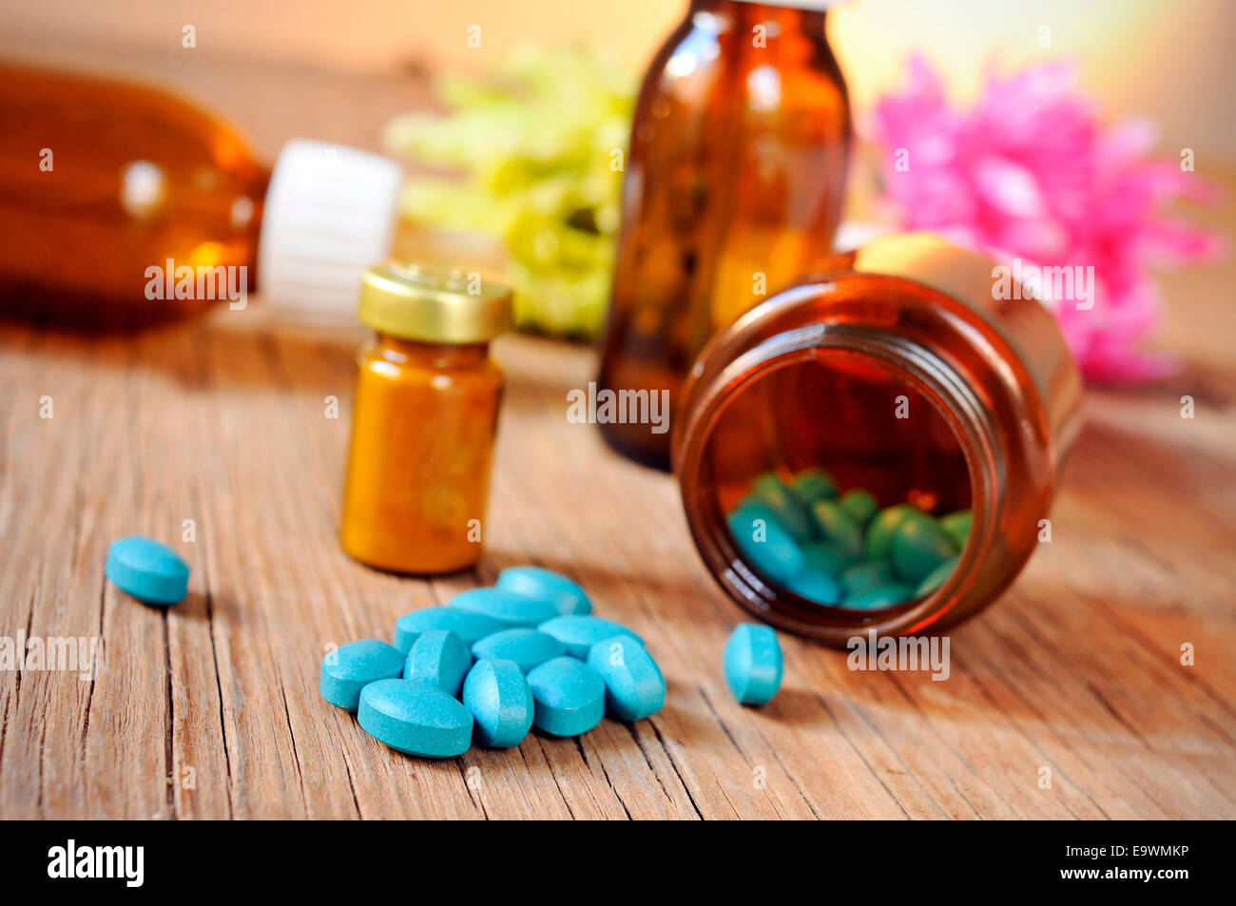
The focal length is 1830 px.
Prompt: How long is the pink flower at (1047, 198) in reality in cm?
Response: 7.6cm

Prompt: How long is the gold metal cap at (433, 304) in reality in cm?
Response: 2.1cm

Prompt: How long is the single blue pill at (415, 719) in reality in cm?
Response: 1.4cm

Prompt: How wide must the gripper open to fit around the white plastic cap at (324, 226) in cm?
Response: 3.1cm

Prompt: will need to grip the single blue pill at (415, 719), how wide is it
Report lengths in cm.
Response: 0.9cm

Prompt: Work out how far the gold metal cap at (433, 304) is from the camera's viewpoint. Report lengths in cm.
Response: 25.0cm

